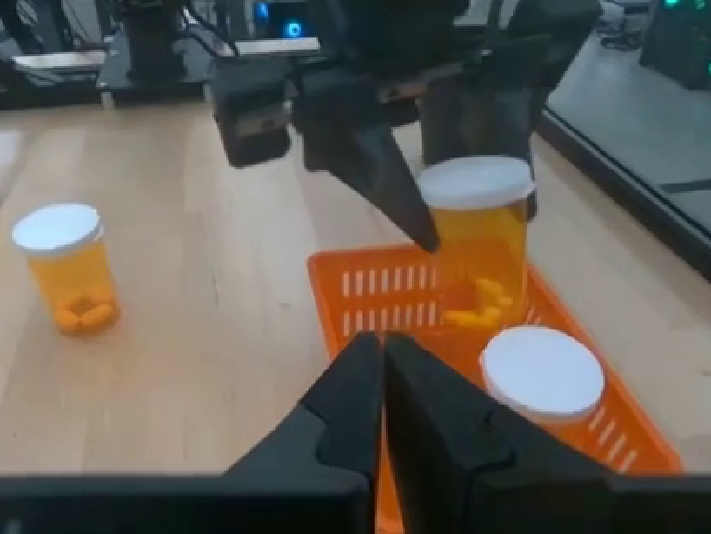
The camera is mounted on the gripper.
**Question:** How far are the spot at pixel 710,122 and the spot at pixel 499,80 from each other?
A: 2995 mm B: 6557 mm
**Answer:** A: 2995 mm

**Question:** How far are the spot at pixel 303,86 and the spot at pixel 668,371 from each other?
A: 244 mm B: 486 mm C: 123 mm D: 967 mm
**Answer:** A: 244 mm

**Question:** How far are the spot at pixel 645,21 and the spot at pixel 171,87 from each other?
A: 3794 mm B: 1853 mm
**Answer:** A: 3794 mm

**Question:** Order the spot at pixel 171,87 and the spot at pixel 710,122 by distance to the camera: which is closest?
A: the spot at pixel 710,122 B: the spot at pixel 171,87
**Answer:** B: the spot at pixel 171,87

